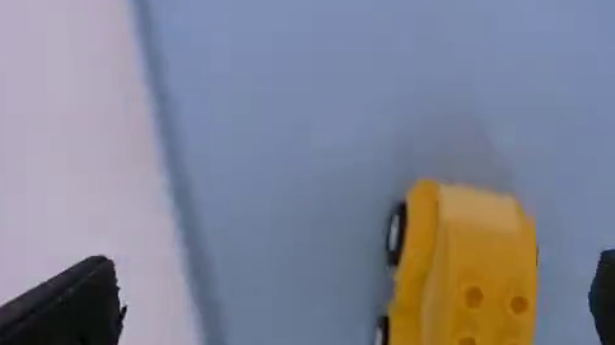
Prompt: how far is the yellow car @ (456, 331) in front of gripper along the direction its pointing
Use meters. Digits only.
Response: 0.038

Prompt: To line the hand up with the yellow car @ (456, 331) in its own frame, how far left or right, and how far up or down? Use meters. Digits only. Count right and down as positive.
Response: [0.031, 0.060]

